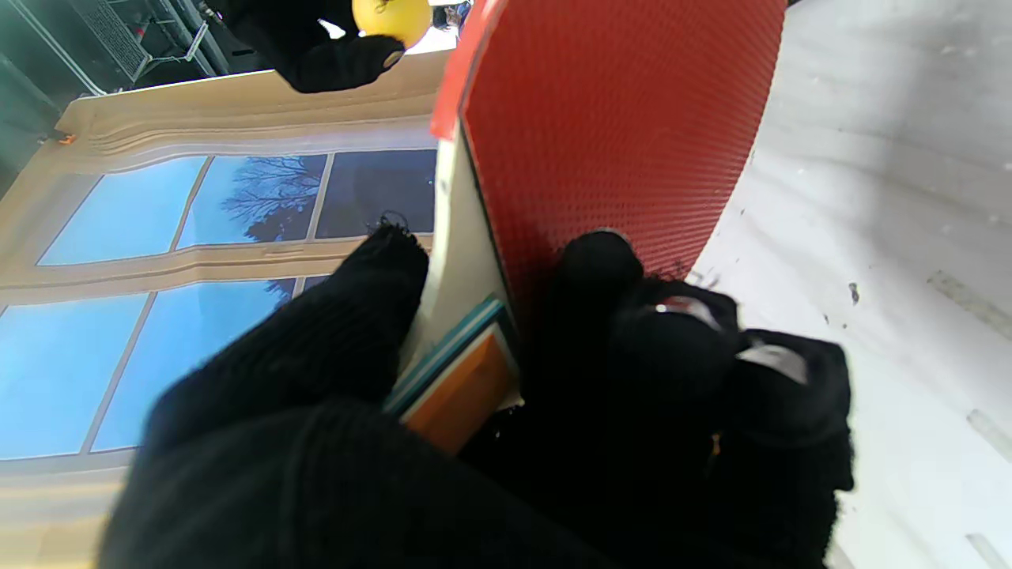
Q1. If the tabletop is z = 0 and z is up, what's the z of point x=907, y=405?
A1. 0.000m

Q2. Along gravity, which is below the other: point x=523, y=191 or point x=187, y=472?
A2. point x=523, y=191

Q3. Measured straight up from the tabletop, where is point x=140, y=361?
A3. 0.651m

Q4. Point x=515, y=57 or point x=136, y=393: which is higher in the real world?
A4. point x=136, y=393

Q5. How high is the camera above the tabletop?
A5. 0.202m

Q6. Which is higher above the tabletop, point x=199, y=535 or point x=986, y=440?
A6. point x=199, y=535

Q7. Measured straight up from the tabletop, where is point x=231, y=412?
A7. 0.240m

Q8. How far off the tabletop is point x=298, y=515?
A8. 0.227m

